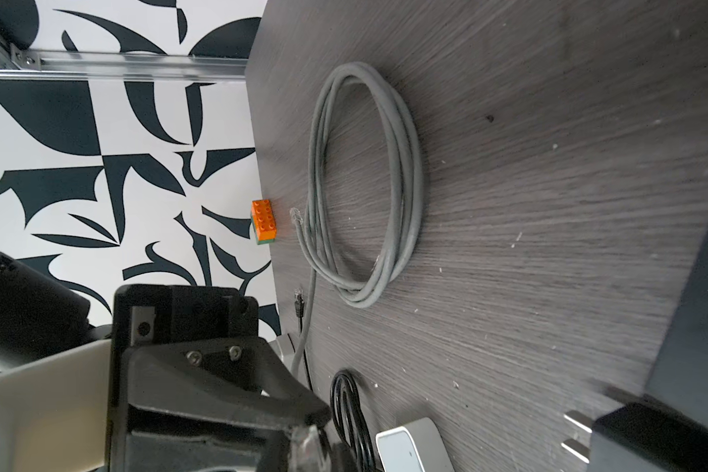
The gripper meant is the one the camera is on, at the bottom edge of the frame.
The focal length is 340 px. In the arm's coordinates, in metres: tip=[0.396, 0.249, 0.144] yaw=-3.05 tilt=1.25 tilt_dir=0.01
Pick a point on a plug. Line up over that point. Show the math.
Plug: pixel (308, 467)
Going straight down, the gripper lands at: (617, 361)
Error right in the picture ≈ 0.010 m (as if seen from straight overhead; perspective puts the point's pixel left of the landing spot)
Error up in the picture ≈ 0.009 m (as if seen from straight overhead; perspective puts the point's pixel below the landing spot)
Picture right, in the arm's axes = (cos(yaw), sin(yaw)) = (cos(-3.05), sin(-3.05)) = (-0.996, -0.091)
Picture up, in the arm's axes = (-sin(yaw), cos(yaw)) = (0.091, -0.996)
Move = error right × picture right + error up × picture up = 0.010 × (-0.996, -0.091) + 0.009 × (0.091, -0.996) = (-0.009, -0.010) m
Target = tip + move = (0.396, 0.249) + (-0.009, -0.010) = (0.387, 0.239) m
Length of the move = √((-0.009)² + (-0.010)²) = 0.013 m
Lined up before moving (within 0.02 m)? 0.013 < 0.02, so yes
